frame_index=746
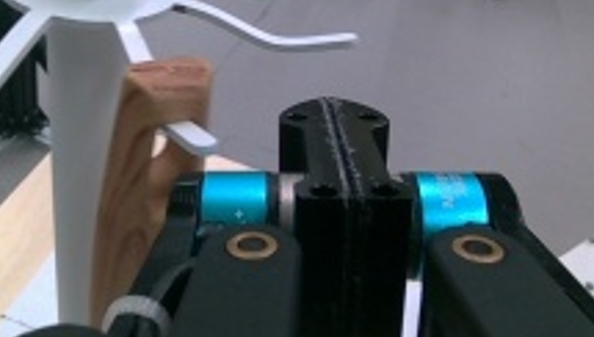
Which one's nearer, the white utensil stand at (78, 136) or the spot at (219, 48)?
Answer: white utensil stand at (78, 136)
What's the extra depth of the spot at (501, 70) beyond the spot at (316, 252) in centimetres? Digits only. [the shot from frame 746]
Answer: 234
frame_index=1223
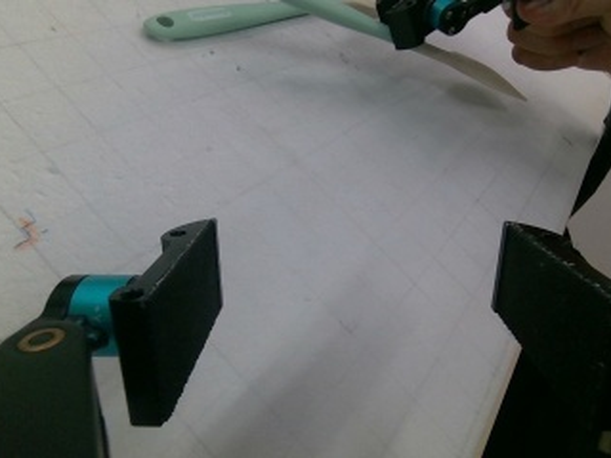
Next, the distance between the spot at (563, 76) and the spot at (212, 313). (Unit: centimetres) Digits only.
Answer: 44
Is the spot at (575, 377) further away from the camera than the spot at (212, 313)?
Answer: no
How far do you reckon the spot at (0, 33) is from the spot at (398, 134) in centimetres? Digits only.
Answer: 18
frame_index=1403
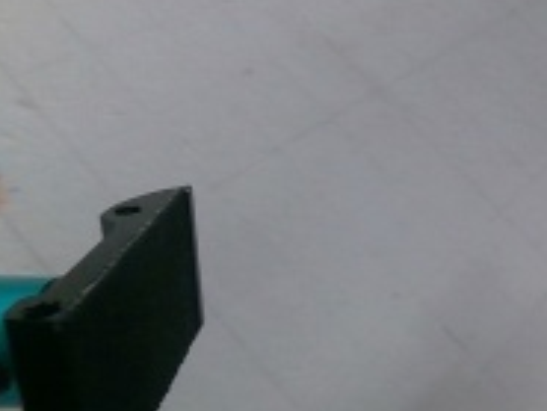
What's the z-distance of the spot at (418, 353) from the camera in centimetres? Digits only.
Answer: 14
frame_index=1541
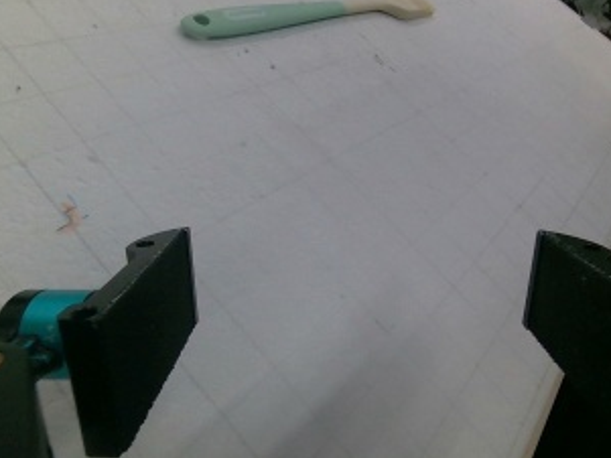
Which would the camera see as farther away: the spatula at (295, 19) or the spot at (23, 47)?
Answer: spatula at (295, 19)
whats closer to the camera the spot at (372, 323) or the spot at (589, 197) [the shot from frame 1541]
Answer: spot at (372, 323)
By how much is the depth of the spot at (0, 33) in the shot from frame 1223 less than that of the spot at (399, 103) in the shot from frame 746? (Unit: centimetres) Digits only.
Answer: 191
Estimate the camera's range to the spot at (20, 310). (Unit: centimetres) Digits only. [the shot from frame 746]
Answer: 51
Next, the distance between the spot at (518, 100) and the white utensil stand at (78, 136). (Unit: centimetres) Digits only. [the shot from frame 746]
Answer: 233
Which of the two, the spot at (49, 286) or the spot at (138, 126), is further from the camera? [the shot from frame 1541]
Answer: spot at (138, 126)
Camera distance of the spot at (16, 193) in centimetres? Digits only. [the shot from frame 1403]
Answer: 14
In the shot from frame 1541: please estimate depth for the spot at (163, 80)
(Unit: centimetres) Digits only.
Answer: 17
